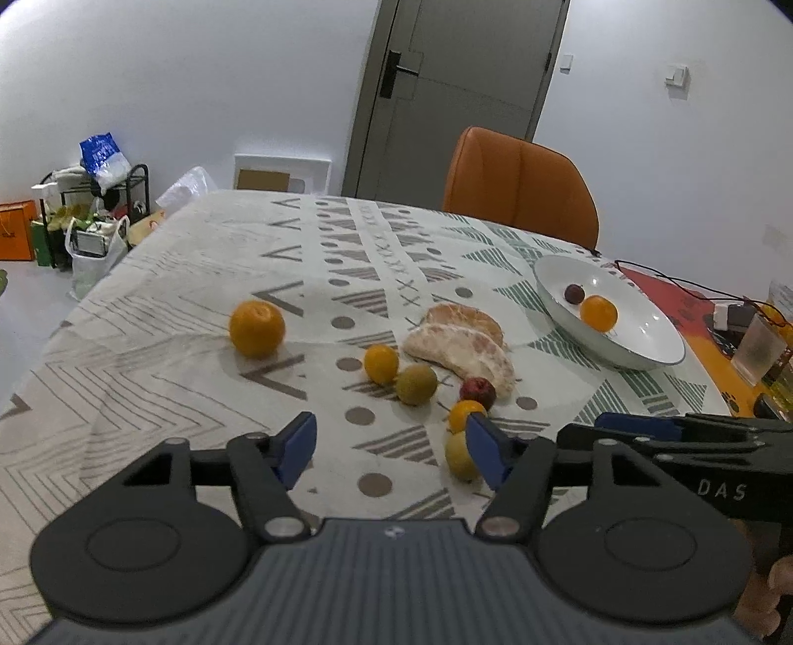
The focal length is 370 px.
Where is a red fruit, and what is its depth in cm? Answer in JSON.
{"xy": [478, 391], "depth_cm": 23.7}
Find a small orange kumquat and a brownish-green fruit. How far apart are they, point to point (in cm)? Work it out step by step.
Small orange kumquat: at (381, 362), depth ≈ 24.3 cm
Brownish-green fruit: at (416, 383), depth ≈ 23.2 cm
Offset in the image plane ≈ 2.5 cm
Depth offset = 24.3 − 23.2 = 1.1 cm
Total distance = √(offset in the image plane² + depth offset²) = √(2.5² + 1.1²) = 2.7 cm
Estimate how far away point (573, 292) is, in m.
0.407
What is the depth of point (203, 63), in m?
1.183
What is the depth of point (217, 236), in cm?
37.4
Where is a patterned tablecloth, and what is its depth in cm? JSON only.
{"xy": [198, 307], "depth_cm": 26.4}
